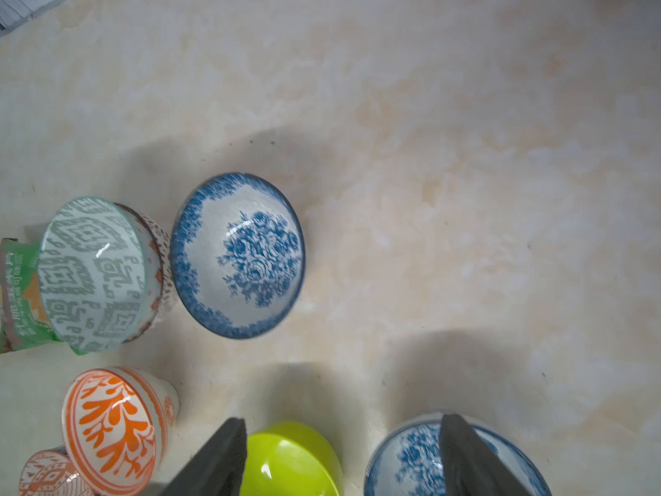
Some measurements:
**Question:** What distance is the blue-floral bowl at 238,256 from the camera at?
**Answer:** I'd estimate 25.8 centimetres.

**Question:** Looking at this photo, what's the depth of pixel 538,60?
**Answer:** 20.0 centimetres, roughly.

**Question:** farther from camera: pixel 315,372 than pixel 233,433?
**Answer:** Yes

